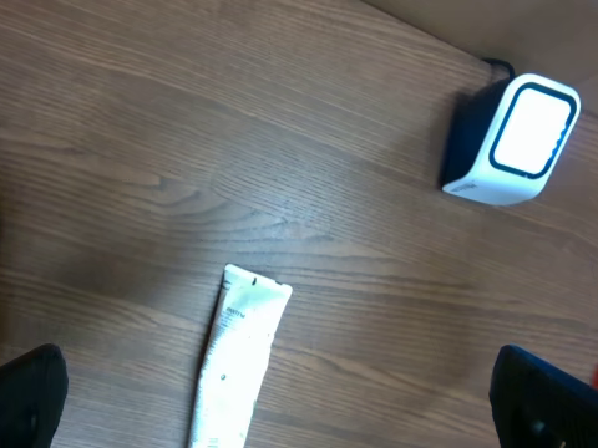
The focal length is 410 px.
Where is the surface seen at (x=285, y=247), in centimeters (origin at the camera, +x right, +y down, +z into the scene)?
(-1.4, 2.4, 41.6)

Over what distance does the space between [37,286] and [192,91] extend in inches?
9.12

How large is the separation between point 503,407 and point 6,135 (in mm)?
413

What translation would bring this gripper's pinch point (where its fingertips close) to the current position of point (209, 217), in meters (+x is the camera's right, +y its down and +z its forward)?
(-0.081, -0.041, 0.299)

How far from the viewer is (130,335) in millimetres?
372

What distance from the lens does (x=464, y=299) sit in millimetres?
478

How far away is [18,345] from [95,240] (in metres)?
0.11

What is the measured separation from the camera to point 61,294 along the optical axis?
1.162 feet

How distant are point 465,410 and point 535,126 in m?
0.32

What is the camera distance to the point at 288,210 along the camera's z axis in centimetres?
41.7

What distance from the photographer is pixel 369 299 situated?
0.44 m

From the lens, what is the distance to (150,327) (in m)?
0.38

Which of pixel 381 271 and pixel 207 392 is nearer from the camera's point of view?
pixel 207 392

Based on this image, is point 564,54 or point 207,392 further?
point 564,54

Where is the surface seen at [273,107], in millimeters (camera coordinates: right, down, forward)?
(-27, -119, 412)

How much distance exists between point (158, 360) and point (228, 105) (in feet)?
0.85

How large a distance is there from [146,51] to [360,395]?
0.41 m

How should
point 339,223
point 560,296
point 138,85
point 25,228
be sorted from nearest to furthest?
point 25,228 < point 138,85 < point 339,223 < point 560,296

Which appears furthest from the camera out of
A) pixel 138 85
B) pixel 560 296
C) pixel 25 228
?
pixel 560 296

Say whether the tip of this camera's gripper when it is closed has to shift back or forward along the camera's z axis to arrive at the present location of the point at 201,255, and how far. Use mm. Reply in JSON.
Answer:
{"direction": "forward", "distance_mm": 296}

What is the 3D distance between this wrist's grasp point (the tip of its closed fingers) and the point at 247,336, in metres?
0.29

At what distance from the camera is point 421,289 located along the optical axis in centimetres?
46.2

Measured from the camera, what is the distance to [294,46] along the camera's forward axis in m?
0.42

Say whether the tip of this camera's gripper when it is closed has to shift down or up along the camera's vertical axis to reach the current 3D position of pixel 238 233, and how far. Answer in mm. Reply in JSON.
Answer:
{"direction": "up", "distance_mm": 25}

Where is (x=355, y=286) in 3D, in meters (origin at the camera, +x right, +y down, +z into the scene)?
(0.060, 0.067, 0.439)

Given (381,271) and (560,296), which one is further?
(560,296)

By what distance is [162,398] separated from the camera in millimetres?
380
